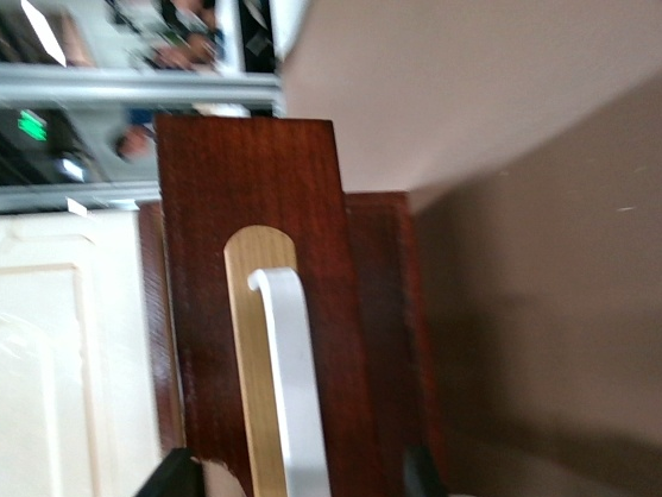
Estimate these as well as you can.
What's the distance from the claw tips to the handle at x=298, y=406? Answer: 0.014 metres
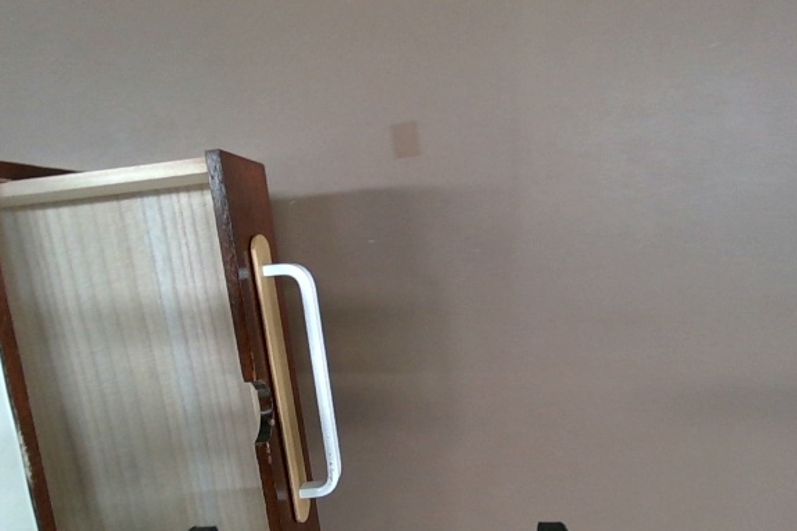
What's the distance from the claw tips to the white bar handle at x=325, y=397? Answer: 0.204 metres
